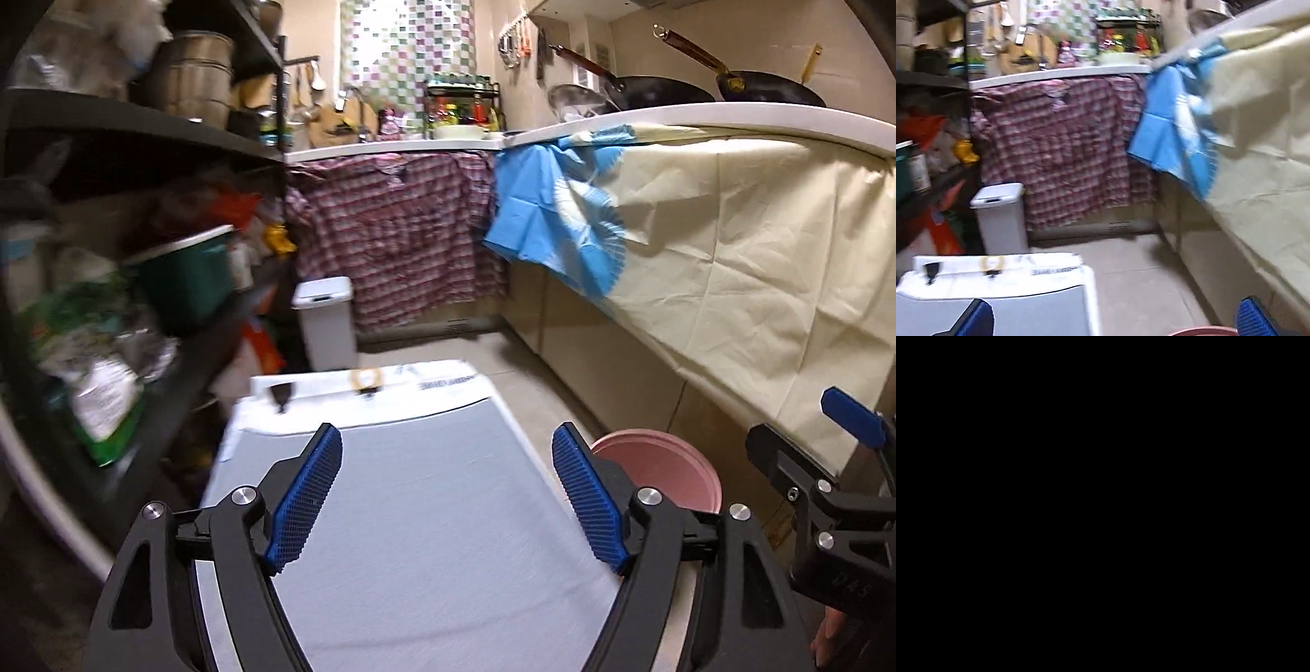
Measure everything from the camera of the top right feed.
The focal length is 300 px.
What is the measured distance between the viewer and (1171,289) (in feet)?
3.354

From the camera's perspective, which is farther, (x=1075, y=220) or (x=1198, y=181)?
(x=1075, y=220)

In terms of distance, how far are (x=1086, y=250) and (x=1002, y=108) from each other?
75.6 centimetres

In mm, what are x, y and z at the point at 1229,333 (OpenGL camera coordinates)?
(227, -286, -440)

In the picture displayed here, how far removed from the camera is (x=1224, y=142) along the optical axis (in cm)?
54.8

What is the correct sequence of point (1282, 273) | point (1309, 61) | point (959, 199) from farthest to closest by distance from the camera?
point (959, 199)
point (1282, 273)
point (1309, 61)

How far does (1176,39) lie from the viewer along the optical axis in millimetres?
1526

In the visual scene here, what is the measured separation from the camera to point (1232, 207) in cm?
51.3

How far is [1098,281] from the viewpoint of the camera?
3.645 feet

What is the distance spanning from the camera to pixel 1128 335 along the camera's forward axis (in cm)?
80.9

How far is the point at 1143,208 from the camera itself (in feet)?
4.758

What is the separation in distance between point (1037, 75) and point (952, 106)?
1.357 ft

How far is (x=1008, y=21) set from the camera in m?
1.736

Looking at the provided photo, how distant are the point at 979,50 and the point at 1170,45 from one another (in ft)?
3.866

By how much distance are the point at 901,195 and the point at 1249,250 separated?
85.5 cm

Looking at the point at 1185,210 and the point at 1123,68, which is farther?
the point at 1123,68

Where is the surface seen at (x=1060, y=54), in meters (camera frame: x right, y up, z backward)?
(-0.264, 0.715, -1.774)

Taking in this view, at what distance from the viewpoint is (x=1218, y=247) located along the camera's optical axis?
718 millimetres

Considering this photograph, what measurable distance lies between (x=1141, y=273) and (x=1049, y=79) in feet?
2.997

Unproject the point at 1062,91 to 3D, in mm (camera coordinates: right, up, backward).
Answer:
(-176, 343, -1296)

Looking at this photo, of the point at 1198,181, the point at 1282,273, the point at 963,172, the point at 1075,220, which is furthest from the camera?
the point at 1075,220

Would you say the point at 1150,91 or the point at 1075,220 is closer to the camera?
the point at 1150,91

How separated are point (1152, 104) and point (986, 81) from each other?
752 millimetres
